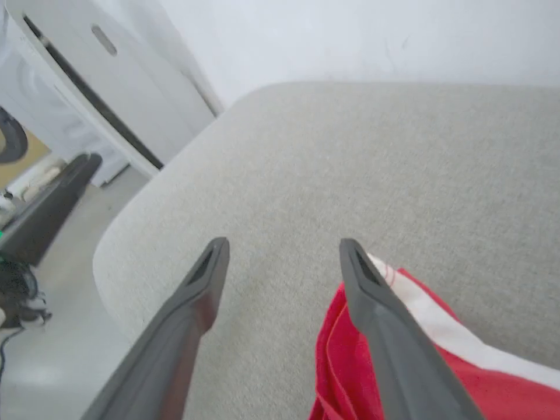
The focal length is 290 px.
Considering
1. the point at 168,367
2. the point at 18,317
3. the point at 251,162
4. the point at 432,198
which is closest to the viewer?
the point at 168,367

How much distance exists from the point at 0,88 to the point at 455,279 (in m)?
1.901

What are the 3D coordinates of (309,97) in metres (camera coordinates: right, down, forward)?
(0.049, -0.185, 0.483)

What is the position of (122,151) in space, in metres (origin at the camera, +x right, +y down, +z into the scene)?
(-0.552, -0.203, 1.030)

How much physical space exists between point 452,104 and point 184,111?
101.6 centimetres

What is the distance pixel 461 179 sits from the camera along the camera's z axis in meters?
0.244

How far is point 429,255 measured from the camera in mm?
212

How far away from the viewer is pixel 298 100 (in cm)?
49.1

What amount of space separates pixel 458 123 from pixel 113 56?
978mm

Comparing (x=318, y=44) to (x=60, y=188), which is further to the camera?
(x=318, y=44)

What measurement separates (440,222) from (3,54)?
1.848 meters

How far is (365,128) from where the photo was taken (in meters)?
0.352

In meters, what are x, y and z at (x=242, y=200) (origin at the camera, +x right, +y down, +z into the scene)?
(-0.047, -0.012, 0.363)

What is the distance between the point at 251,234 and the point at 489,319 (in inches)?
8.80

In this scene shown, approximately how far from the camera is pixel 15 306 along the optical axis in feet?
0.592

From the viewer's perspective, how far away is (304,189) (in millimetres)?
321

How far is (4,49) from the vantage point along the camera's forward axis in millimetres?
1270

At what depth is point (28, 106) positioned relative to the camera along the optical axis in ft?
4.560

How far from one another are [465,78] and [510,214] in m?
0.389

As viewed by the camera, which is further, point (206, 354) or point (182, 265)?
point (182, 265)

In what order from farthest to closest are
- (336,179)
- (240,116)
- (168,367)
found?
(240,116) → (336,179) → (168,367)

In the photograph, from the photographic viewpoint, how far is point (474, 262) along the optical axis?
194mm

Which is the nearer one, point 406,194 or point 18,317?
point 18,317
